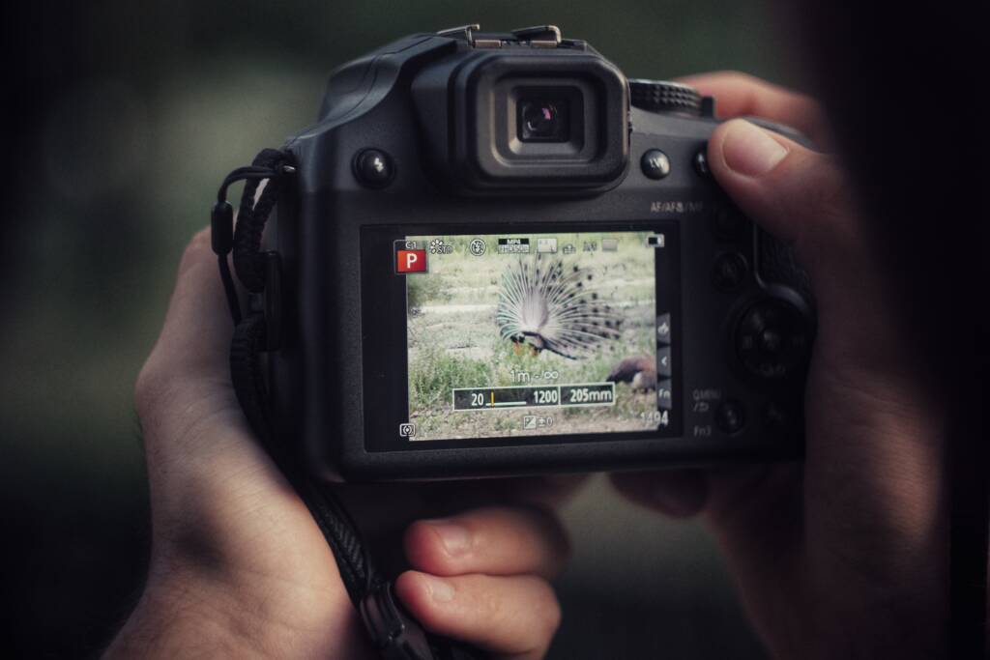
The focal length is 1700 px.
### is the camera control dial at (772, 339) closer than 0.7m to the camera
yep

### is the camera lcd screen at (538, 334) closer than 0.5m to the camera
yep

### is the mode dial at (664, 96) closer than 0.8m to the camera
yep

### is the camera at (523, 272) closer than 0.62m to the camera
yep

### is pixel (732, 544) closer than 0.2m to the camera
nope

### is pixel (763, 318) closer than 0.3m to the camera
nope

